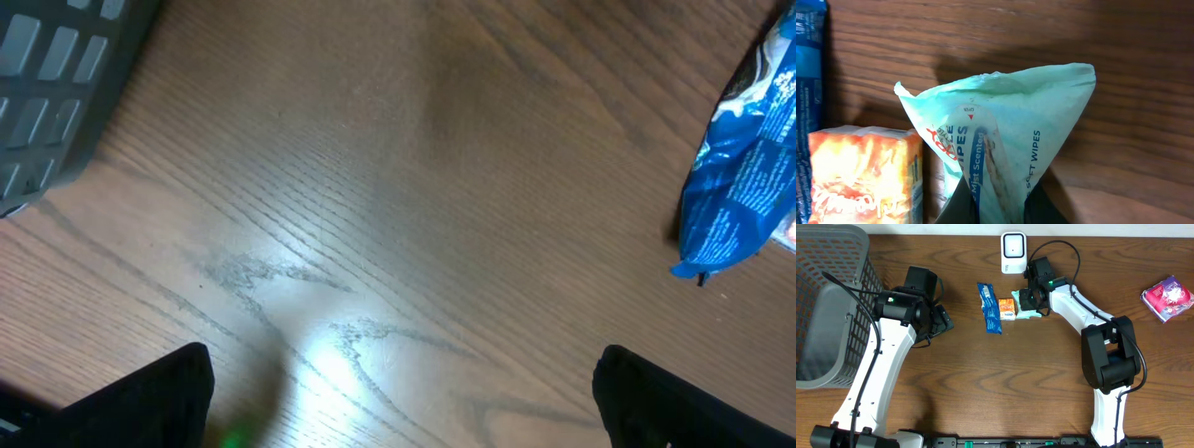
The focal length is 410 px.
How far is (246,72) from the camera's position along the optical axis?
9.86 inches

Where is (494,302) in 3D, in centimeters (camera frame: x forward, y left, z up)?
(28.6, -6.7, -5.5)

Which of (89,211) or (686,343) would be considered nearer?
(89,211)

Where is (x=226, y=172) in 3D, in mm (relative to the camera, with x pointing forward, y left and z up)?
(263, 114, 35)

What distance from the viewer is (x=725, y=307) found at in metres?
0.291

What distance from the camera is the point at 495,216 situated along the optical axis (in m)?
0.273

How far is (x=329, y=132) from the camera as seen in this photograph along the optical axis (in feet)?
0.849

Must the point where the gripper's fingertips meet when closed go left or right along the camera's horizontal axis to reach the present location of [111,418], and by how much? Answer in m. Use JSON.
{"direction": "left", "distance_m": 0.048}

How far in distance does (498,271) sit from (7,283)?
0.338 metres

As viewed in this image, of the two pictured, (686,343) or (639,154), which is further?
(686,343)

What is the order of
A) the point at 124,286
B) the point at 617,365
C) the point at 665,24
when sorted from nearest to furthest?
the point at 617,365 → the point at 665,24 → the point at 124,286

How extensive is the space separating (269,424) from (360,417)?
0.069 m

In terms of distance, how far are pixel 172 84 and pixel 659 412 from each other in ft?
0.943

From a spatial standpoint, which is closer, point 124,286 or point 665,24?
point 665,24

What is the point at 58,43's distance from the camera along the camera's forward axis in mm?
179

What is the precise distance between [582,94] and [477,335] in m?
0.178

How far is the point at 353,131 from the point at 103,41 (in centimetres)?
13.9

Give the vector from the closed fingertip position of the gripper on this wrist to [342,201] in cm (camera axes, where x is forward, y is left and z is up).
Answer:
(17.3, 3.7, 5.0)

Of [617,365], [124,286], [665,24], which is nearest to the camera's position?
[617,365]

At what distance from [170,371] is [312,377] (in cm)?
22.7

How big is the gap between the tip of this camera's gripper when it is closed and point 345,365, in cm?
21.3

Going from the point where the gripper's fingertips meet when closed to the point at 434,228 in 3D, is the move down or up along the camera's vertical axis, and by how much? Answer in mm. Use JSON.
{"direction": "up", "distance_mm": 32}

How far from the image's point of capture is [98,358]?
0.289 metres

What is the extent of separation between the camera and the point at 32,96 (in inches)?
7.13

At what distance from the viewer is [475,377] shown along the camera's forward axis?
298 mm

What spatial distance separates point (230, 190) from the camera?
0.870 ft

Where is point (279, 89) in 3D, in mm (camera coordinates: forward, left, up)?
(253, 76, 86)
